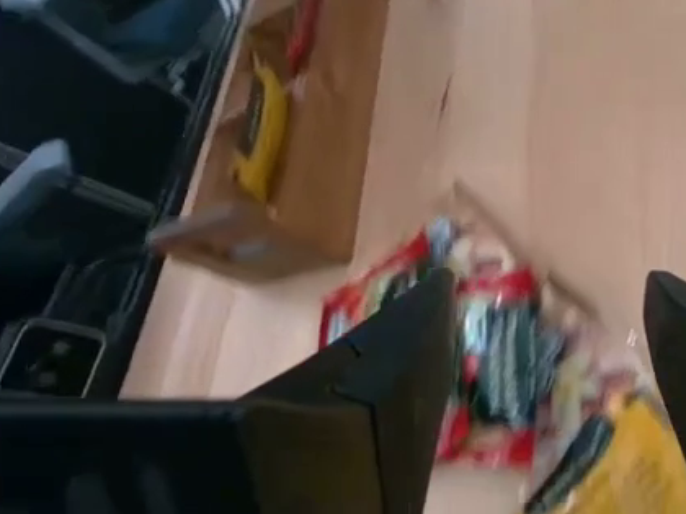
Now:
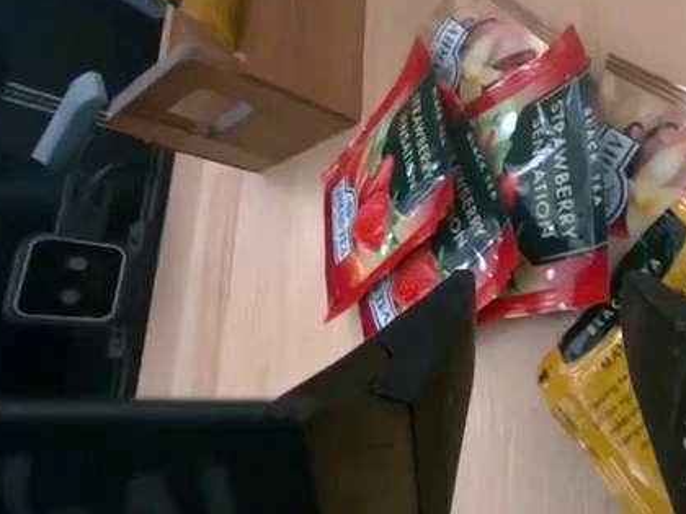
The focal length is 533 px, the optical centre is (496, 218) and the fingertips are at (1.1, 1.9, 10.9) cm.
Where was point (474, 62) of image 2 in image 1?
[457, 253]
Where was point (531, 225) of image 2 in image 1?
[484, 395]
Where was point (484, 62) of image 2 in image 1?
[464, 255]
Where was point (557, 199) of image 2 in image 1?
[505, 380]
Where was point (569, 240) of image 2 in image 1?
[510, 413]
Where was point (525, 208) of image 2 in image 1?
[480, 382]
